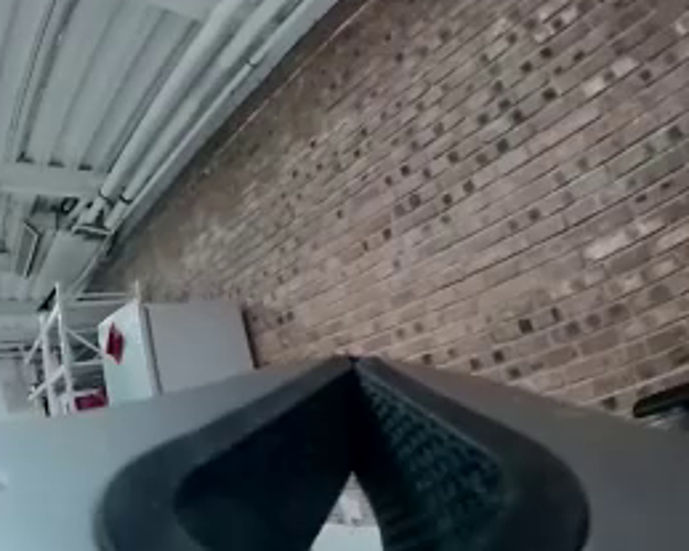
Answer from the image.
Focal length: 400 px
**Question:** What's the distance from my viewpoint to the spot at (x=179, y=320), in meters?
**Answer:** 1.69 m

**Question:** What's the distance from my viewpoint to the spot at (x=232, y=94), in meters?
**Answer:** 1.93 m

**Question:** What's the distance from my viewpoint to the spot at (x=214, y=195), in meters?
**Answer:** 2.20 m

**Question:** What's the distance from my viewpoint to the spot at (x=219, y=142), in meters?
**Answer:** 2.15 m

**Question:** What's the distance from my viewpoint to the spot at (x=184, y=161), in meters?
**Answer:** 2.42 m

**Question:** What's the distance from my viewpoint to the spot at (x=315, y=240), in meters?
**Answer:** 1.67 m

